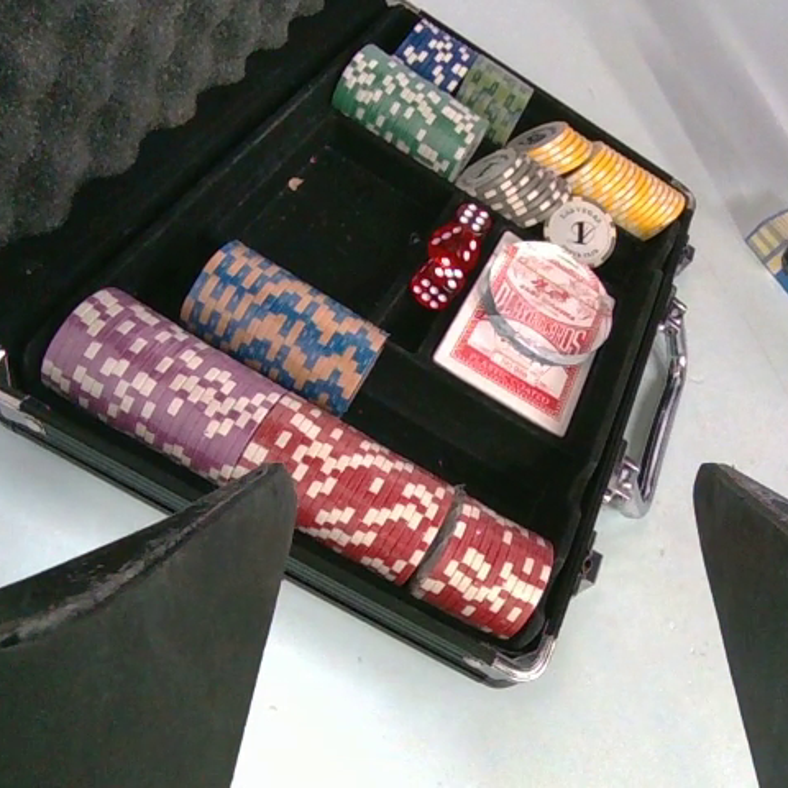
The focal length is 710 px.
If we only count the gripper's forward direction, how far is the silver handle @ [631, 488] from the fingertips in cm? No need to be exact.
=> 8 centimetres
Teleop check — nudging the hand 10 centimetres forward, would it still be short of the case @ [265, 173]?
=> yes
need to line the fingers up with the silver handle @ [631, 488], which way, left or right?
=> right
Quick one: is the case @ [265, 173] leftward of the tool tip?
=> yes
